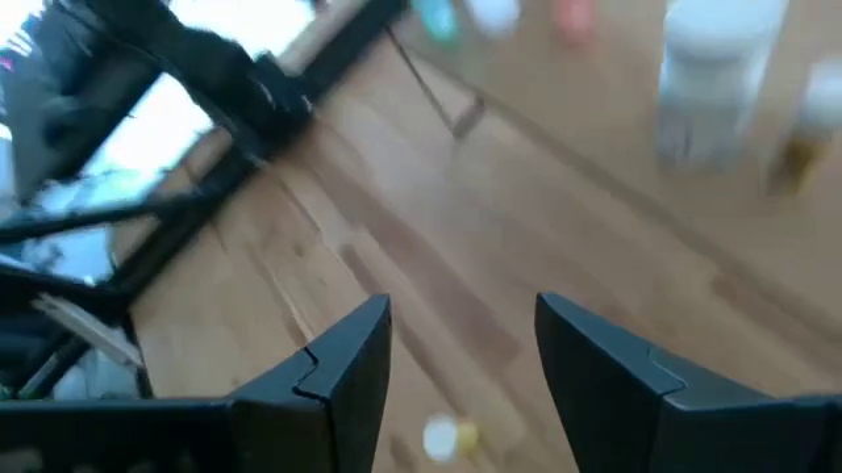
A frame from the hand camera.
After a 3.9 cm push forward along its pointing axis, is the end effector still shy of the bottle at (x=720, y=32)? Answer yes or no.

Yes.

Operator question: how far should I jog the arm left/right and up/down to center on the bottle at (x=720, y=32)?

About 9.9 cm to the right and 7.2 cm up.

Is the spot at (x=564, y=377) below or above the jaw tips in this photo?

The spot at (x=564, y=377) appears below the jaw tips in the photo.

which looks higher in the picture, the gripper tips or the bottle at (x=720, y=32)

In the picture, the bottle at (x=720, y=32) appears higher than the gripper tips.

